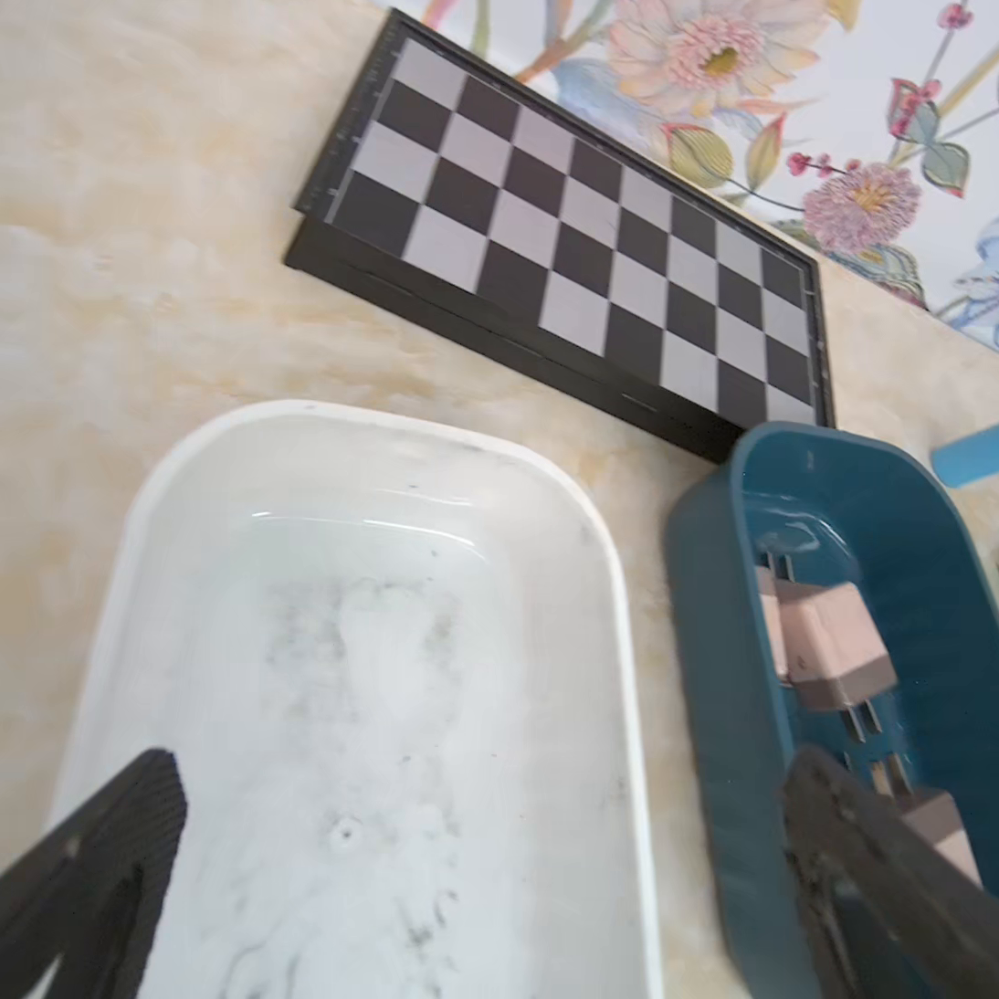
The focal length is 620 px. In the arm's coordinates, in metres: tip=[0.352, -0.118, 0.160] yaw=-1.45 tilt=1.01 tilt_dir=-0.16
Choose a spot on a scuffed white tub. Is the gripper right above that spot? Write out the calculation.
Scuffed white tub: pixel (368, 643)
Going straight down, the gripper lands at: (315, 782)
Gap right in the picture: about 0.015 m
Gap up in the picture: about 0.046 m
Picture right, in the arm's axes = (cos(yaw), sin(yaw)) = (cos(-1.45), sin(-1.45)) = (0.121, -0.993)
Picture up, in the arm's axes = (-sin(yaw), cos(yaw)) = (0.993, 0.121)
Move = gap right * picture right + gap up * picture up = 0.015 * (0.121, -0.993) + 0.046 * (0.993, 0.121) = (0.047, -0.009) m
New position = tip + move = (0.352, -0.118) + (0.047, -0.009) = (0.399, -0.127) m
Distance to move = sqrt(0.047^2 + (-0.009)^2) = 0.048 m
Lined up (within 0.02 m)? 0.048 >= 0.02, so no
